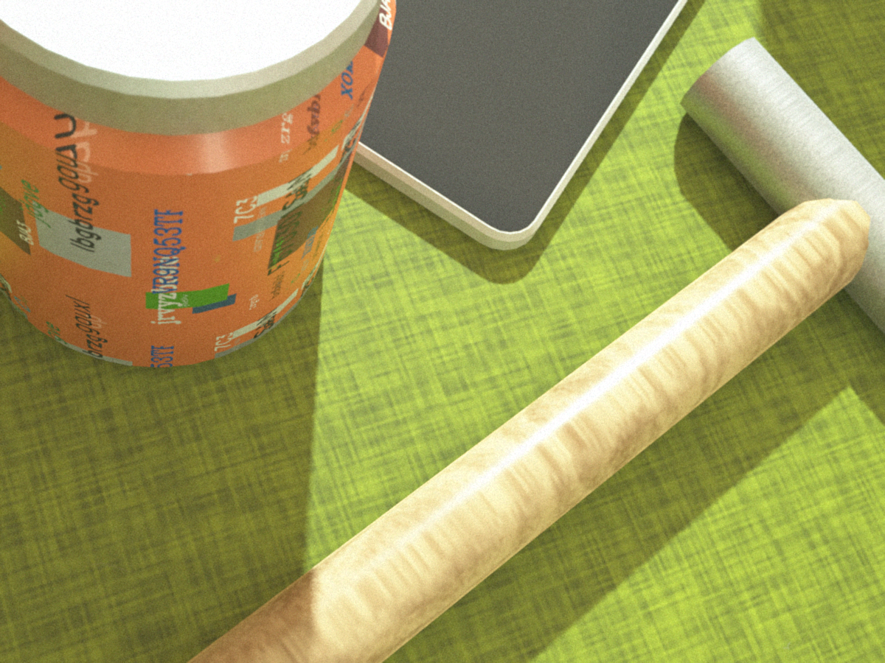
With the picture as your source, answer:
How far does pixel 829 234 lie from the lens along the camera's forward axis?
32.0cm

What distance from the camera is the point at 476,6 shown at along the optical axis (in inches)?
13.55

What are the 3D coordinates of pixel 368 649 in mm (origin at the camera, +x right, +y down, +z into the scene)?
(-15, 66, 258)

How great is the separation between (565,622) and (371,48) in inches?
5.67

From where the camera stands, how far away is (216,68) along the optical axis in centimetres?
19.3

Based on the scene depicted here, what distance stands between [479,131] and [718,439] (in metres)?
0.101

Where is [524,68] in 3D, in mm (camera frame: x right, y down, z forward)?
(22, -71, 340)

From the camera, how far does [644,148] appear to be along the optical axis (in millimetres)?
349

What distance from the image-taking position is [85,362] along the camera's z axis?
0.291 metres

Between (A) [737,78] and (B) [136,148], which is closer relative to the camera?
(B) [136,148]

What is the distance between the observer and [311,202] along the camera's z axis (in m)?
0.243

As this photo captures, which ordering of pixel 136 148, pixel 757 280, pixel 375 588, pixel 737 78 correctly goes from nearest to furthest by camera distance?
pixel 136 148 < pixel 375 588 < pixel 757 280 < pixel 737 78

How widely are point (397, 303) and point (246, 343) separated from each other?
1.63 inches

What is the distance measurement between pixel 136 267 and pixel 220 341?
4.7 centimetres

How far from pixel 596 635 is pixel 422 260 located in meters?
0.102

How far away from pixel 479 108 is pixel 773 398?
0.357 feet

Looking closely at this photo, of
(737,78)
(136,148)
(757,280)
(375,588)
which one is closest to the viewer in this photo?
(136,148)

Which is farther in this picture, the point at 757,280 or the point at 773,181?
the point at 773,181

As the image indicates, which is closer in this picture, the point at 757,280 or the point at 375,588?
the point at 375,588

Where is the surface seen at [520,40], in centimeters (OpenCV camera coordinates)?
(2.1, -8.0, 34.3)

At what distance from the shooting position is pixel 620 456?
290 mm

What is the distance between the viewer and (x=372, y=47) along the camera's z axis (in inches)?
8.74

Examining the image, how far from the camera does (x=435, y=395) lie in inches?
12.08
